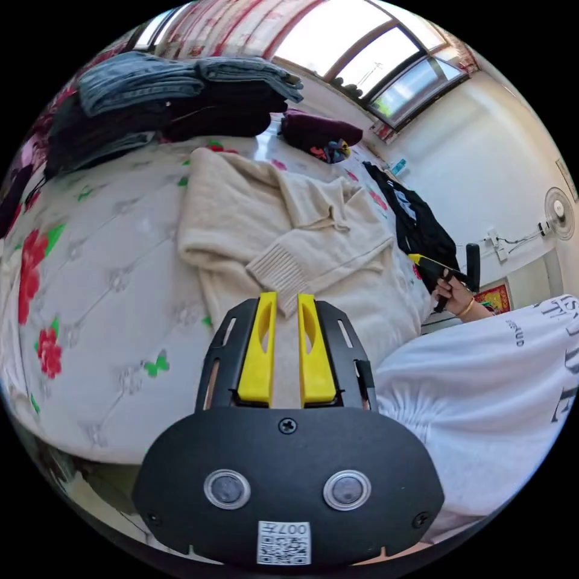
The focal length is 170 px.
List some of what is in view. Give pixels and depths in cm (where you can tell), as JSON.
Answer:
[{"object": "floral bed cover", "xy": [90, 271]}, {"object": "ribbed cuff", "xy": [276, 274], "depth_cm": 26.3}, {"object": "beige long sleeve", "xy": [301, 235], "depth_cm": 30.4}]

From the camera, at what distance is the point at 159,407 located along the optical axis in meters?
0.149

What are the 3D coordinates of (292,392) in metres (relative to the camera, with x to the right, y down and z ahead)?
(0.001, 0.151, 0.238)

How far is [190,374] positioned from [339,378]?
0.679 feet

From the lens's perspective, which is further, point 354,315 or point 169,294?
point 354,315

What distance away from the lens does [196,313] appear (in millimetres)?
219

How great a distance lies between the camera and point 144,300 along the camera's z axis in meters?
0.185

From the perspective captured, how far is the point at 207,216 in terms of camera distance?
9.17 inches

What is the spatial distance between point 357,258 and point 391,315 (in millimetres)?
179

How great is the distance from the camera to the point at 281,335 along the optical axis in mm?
269

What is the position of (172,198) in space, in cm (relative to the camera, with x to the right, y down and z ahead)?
(-23.0, -18.5, 24.6)

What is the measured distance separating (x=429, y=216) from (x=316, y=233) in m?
1.093

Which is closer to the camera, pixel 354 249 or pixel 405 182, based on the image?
pixel 354 249

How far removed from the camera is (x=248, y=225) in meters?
0.279

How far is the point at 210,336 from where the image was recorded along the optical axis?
0.712ft

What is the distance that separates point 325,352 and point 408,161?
8.042 feet

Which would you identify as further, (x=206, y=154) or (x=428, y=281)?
(x=428, y=281)

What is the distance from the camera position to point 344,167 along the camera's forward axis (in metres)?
0.707
